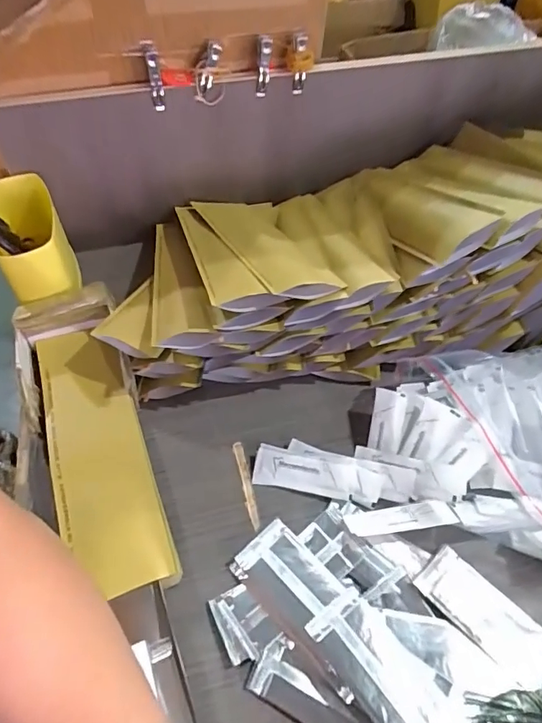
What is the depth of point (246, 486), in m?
0.433
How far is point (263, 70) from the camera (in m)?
0.522
